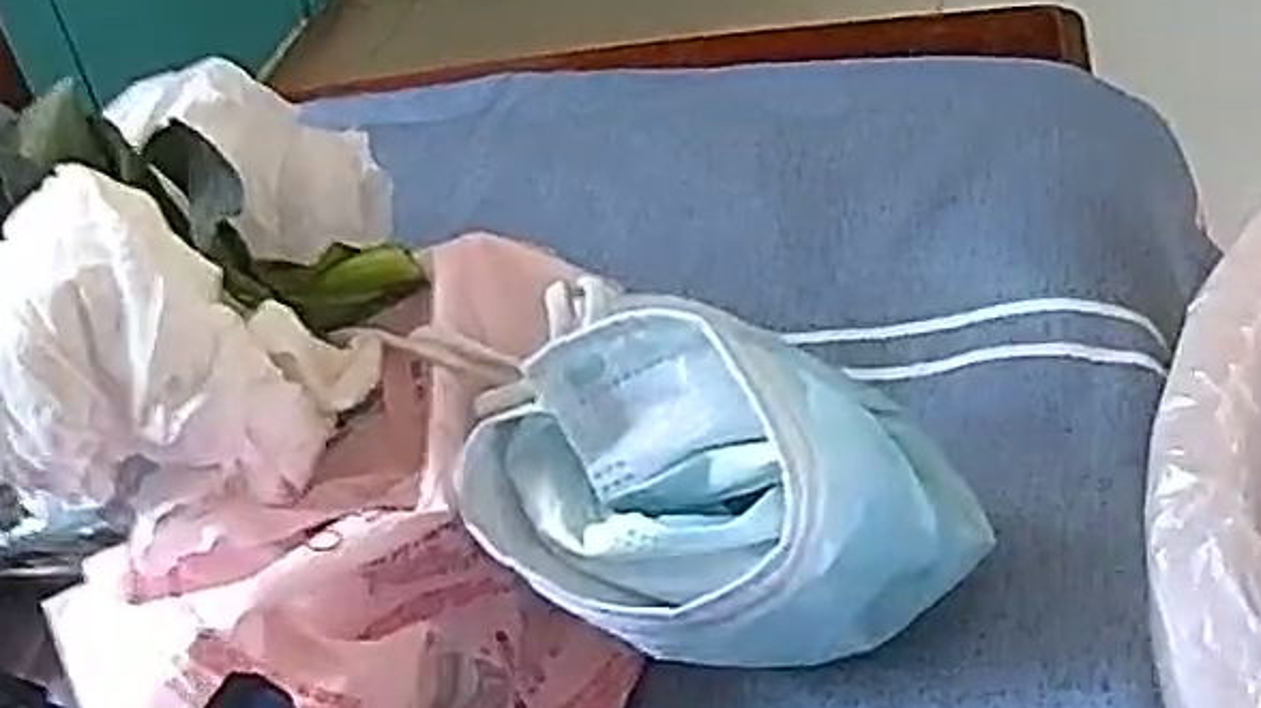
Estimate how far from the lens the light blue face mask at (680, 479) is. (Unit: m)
About 0.219 m
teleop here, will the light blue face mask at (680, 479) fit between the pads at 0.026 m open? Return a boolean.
False
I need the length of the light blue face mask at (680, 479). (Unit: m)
About 0.078 m
